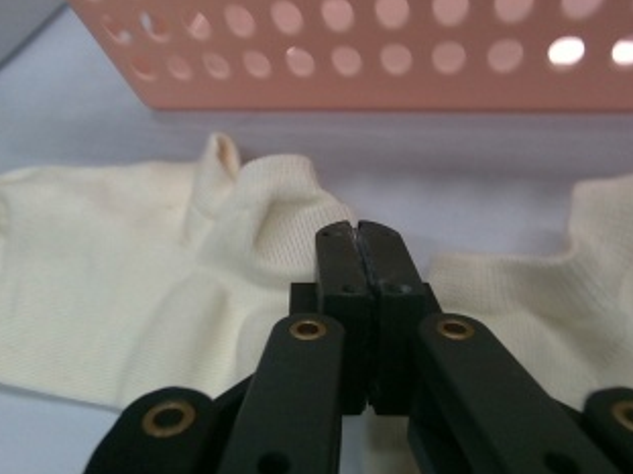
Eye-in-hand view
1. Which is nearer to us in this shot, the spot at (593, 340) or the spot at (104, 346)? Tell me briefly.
That would be the spot at (593, 340).
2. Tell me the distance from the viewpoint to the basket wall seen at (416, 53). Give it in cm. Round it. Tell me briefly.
Looks like 12 cm.
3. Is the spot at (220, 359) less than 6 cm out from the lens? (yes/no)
No
